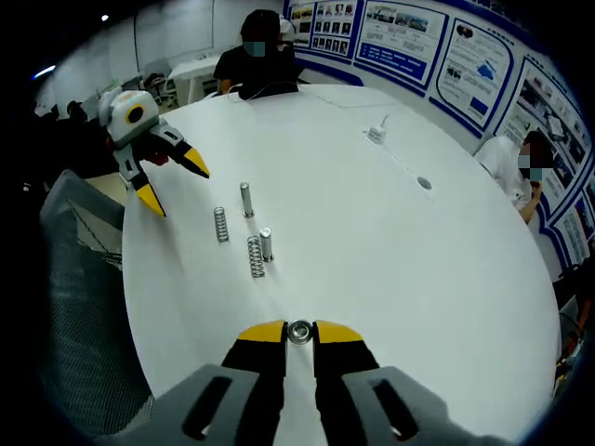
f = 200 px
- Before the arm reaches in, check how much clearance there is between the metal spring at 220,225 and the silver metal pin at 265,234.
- Approx. 5.5 cm
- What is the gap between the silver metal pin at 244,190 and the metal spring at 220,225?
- Approx. 2.7 cm
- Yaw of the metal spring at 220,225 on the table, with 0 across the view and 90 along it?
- Approx. 71 degrees
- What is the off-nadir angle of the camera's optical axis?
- Approx. 36 degrees
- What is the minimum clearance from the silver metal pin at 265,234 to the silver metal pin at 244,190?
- Approx. 6.4 cm
